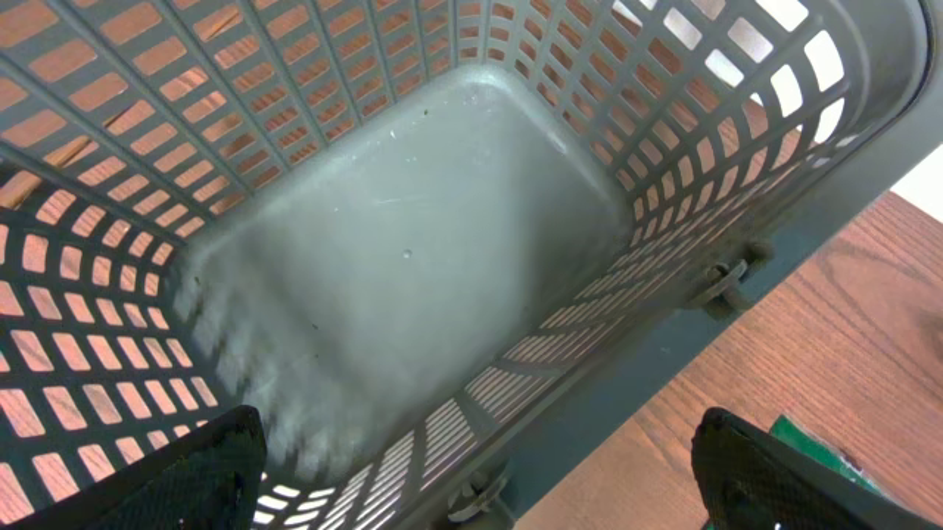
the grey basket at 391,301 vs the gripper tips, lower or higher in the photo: higher
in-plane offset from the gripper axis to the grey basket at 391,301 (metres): 0.067 to the left; 0.123 down
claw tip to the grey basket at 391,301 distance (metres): 0.299
